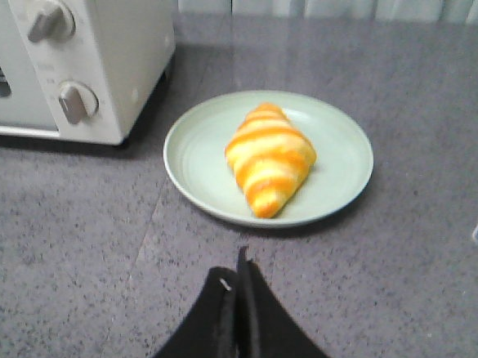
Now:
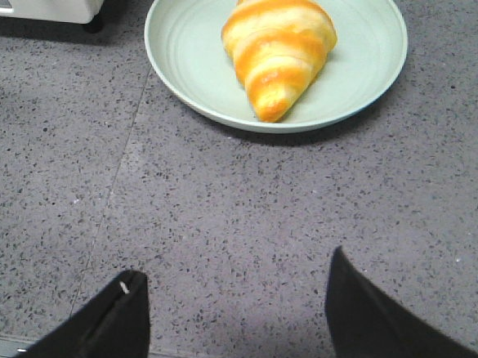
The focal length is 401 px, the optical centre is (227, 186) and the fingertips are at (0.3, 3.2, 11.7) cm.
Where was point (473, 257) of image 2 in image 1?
[442, 332]
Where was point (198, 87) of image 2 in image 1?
[205, 191]
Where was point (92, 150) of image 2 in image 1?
[115, 242]
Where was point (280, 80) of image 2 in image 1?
[271, 186]
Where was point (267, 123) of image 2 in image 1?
[262, 219]
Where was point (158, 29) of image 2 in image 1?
[174, 148]
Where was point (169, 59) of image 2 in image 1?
[182, 170]
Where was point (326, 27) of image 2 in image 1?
[307, 148]
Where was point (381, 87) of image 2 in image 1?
[355, 191]
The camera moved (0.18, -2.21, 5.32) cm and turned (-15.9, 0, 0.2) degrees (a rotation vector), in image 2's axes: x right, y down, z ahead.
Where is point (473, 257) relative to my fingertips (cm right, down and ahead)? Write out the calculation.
In image 1: (442, 332)
Lens distortion: small
With the camera's turn undone = (442, 332) rotated by (15.9, 0, -0.2) degrees = (430, 214)
Shift in x = 430 - 473 = -43 px
Pixels from centre = 430 - 227 = 203 px
Depth = (focal length * move right - pixels from centre * move ahead) / shift = (401 * 0.18 - 203 * 5.32) / (-43) = (72.18 - 1079.96) / (-43) = -1007.78 / (-43) = 23.4 cm
Right of the camera = (x - centre x) * depth / focal length = (473 - 227) * 23.4 / 401 = 14.4 cm
Down from the camera = (y - centre y) * depth / focal length = (257 - 186) * 23.4 / 401 = 4.1 cm
From the fingertips = (right, down, depth) - fingertips = (14.4, 4.1, 23.4) - (0.3, 3.2, 11.7) = (14.1, 0.9, 11.7) cm
Would the fingertips close on that exact spot? no
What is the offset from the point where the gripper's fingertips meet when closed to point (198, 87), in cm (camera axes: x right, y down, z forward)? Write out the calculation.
In image 1: (205, 191)
Lens distortion: small
With the camera's turn undone = (205, 191) rotated by (15.9, 0, -0.2) degrees = (204, 77)
Shift in y = 77 - 87 = -10 px
Pixels from centre = 77 - 186 = -109 px
Depth = (focal length * move down - pixels from centre * move ahead) / shift = (401 * (-2.21) - (-109) * 5.32) / (-10) = (-886.21 - (-579.88)) / (-10) = -306.33 / (-10) = 30.6 cm
Right of the camera = (x - centre x) * depth / focal length = (198 - 227) * 30.6 / 401 = -2.2 cm
Down from the camera = (y - centre y) * depth / focal length = (87 - 186) * 30.6 / 401 = -7.6 cm
From the fingertips = (right, down, depth) - fingertips = (-2.2, -7.6, 30.6) - (0.3, 3.2, 11.7) = (-2.5, -10.8, 18.9) cm
Would the fingertips close on that exact spot? no
